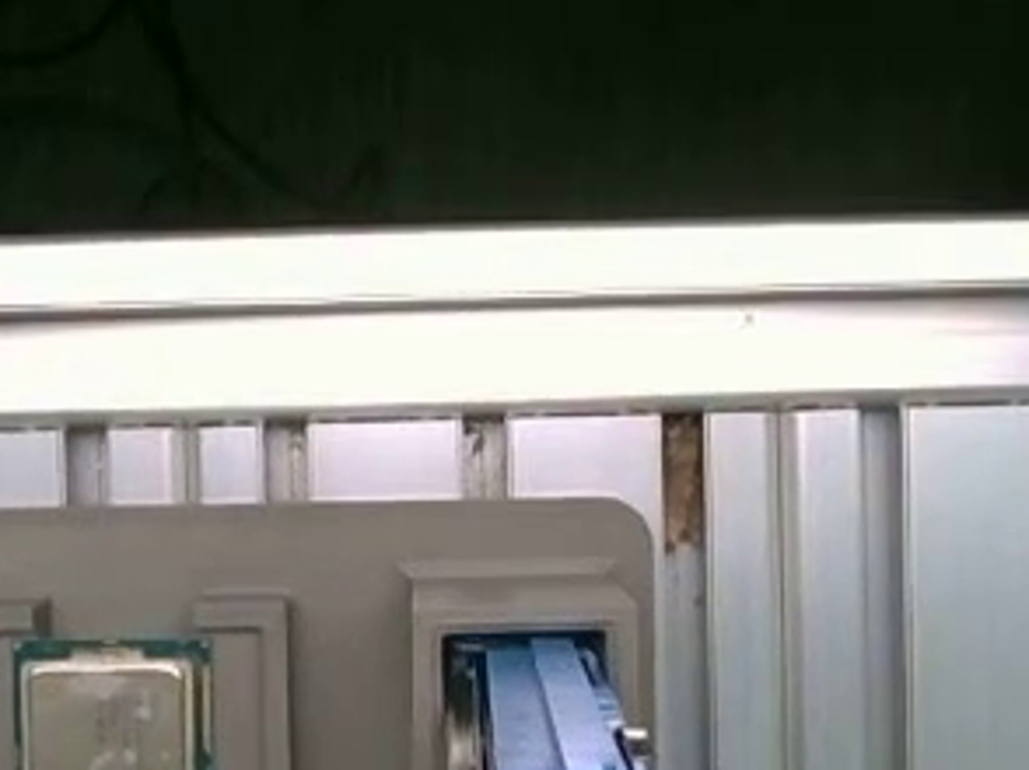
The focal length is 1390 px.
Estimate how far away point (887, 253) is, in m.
0.28
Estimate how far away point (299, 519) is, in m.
0.27
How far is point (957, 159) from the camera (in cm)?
110.9
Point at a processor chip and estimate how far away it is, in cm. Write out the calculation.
Location: (113, 719)
Edge pixels: (19, 740), (201, 740)
Span in pixels = 201 - 19 = 182 px
Actual span: about 3.4 cm
Distance = focal length * actual span / span in pixels = 1390 * 3.4 / 182 = 26.0 cm
